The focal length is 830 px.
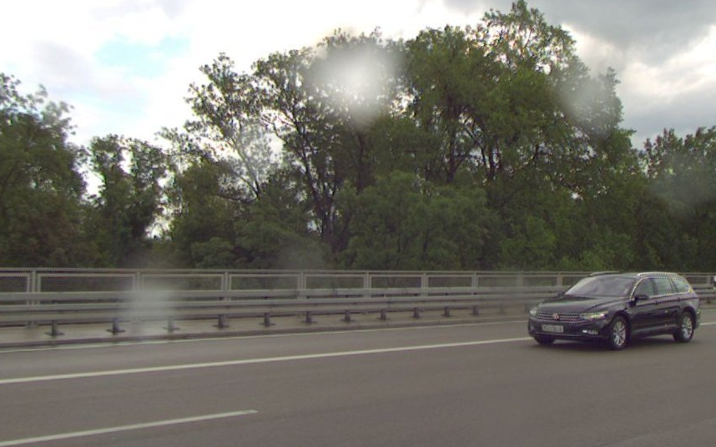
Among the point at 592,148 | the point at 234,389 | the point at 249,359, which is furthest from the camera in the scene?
the point at 592,148

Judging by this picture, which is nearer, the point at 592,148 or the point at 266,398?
the point at 266,398

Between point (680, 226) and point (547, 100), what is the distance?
13.2 metres

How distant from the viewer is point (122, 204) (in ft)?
257

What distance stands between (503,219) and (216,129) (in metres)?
17.5

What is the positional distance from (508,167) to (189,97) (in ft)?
69.2

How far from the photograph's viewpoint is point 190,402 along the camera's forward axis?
8.90m

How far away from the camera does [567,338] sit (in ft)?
58.4

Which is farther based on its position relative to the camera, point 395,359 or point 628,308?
point 628,308

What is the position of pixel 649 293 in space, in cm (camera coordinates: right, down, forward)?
(571, 135, 1632)

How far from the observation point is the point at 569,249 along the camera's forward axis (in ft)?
153

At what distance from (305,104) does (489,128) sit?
15266 millimetres

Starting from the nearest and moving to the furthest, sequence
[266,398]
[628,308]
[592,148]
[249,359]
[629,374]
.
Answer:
[266,398]
[629,374]
[249,359]
[628,308]
[592,148]

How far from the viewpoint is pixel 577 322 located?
15877mm

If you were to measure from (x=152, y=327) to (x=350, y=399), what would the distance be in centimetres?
960

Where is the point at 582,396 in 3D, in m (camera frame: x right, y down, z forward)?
(2.62, 1.95, 9.67)

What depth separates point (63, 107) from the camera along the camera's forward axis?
5661 cm

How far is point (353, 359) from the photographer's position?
43.6ft

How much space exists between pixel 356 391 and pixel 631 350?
7.25m

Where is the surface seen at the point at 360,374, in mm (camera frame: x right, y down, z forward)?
(34, 2027, 11408)

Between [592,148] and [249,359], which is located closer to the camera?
[249,359]

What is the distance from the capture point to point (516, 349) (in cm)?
1490

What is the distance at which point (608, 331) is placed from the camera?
15.7 m
